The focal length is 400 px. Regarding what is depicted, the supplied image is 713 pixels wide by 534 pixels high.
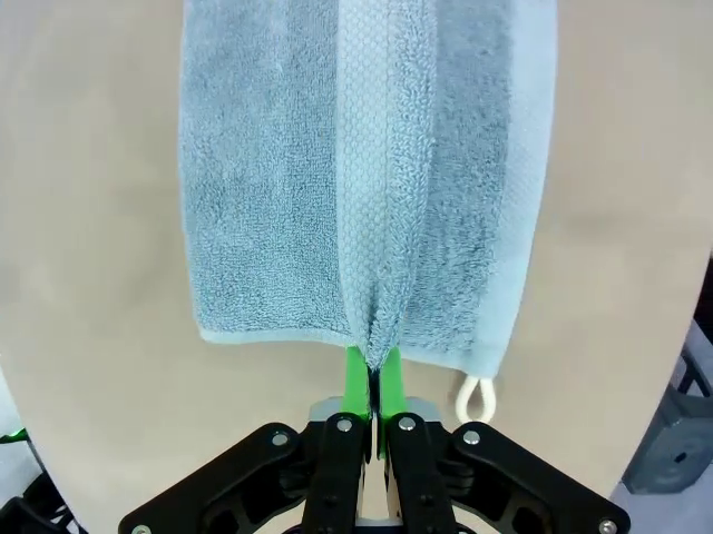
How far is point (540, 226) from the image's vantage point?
0.561 feet

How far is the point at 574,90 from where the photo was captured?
14.8 centimetres

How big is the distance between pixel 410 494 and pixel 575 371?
15.3 cm

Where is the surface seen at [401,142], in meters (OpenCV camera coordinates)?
(0.015, -0.046, 0.136)

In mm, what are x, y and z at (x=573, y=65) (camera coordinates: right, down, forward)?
(96, -94, 144)

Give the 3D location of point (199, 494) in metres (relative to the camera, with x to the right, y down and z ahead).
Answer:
(-0.038, 0.052, 0.081)

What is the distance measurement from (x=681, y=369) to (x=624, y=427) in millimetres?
1185

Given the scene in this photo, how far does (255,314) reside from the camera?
0.625 ft

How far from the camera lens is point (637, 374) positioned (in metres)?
0.184

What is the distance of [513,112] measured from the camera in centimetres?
14.7

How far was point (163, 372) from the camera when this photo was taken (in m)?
0.247

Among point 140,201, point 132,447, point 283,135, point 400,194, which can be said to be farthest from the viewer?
point 132,447

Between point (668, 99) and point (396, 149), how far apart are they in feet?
0.461

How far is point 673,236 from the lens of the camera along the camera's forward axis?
158 mm

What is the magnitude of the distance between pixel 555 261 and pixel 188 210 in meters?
0.176

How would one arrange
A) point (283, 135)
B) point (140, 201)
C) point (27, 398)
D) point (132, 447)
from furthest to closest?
point (27, 398) → point (132, 447) → point (140, 201) → point (283, 135)

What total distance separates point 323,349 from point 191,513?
0.141 m

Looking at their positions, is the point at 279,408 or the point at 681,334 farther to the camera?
the point at 279,408

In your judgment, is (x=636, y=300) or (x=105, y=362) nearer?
(x=636, y=300)

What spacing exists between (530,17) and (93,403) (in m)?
0.405

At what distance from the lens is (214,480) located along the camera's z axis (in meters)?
0.085

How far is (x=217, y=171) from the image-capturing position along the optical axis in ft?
0.562

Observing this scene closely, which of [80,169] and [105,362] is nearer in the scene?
[80,169]
